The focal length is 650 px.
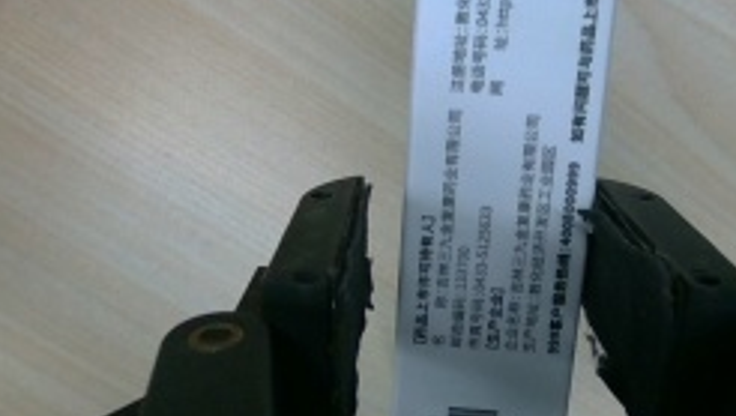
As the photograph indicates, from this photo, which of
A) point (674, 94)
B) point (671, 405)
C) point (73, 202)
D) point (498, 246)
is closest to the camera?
point (671, 405)

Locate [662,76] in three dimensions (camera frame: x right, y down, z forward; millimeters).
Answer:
(84, -37, 178)

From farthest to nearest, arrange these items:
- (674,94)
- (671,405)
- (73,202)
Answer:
1. (73,202)
2. (674,94)
3. (671,405)

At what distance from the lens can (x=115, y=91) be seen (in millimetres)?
192

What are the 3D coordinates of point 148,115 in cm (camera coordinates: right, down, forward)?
(-6.3, -2.7, 19.3)

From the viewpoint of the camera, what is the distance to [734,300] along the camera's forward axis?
6.7 cm

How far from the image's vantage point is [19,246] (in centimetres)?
20.5

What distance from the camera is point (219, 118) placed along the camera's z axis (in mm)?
191

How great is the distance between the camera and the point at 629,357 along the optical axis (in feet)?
0.26

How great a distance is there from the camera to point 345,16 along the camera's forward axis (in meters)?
0.18

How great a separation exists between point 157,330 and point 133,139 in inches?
2.35

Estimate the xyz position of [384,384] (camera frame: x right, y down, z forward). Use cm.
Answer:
(0.6, 5.6, 20.7)

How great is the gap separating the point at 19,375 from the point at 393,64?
0.502 feet

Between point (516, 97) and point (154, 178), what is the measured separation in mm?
134

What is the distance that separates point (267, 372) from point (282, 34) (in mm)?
135

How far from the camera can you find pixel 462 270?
10.0cm

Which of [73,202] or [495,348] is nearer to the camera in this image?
[495,348]

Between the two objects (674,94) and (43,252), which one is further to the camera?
(43,252)

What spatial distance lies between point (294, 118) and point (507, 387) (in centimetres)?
11.0

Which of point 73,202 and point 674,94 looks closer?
point 674,94

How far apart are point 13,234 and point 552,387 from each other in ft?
0.58

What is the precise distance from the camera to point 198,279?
20.3 centimetres

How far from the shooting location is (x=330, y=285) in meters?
0.07
